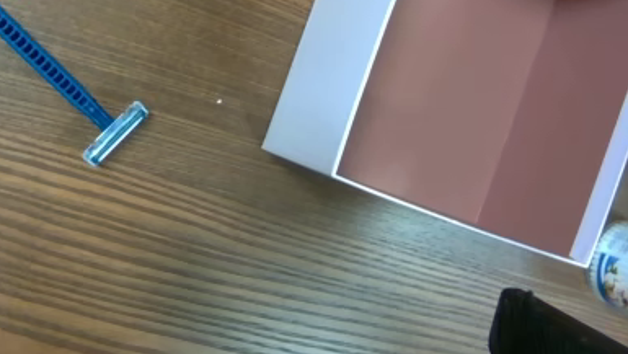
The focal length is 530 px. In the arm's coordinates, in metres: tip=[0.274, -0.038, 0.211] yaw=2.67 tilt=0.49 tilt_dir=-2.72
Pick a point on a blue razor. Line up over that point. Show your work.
Blue razor: pixel (114, 128)
Where the gripper would land: (117, 153)
Offset right in the image ≈ -0.002 m
Offset up in the image ≈ 0.016 m
Image right, in the arm's axes = (cos(yaw), sin(yaw)) = (cos(2.67), sin(2.67)) = (-0.891, 0.454)
Image up, in the arm's axes = (-sin(yaw), cos(yaw)) = (-0.454, -0.891)
Move = offset right × image right + offset up × image up = -0.002 × (-0.891, 0.454) + 0.016 × (-0.454, -0.891) = (-0.005, -0.015) m
Target = tip + move = (0.274, -0.038) + (-0.005, -0.015) = (0.269, -0.053) m
Length of the move = √((-0.005)² + (-0.015)²) = 0.016 m
Lined up before the move (within 0.02 m)? 0.016 < 0.02, so yes
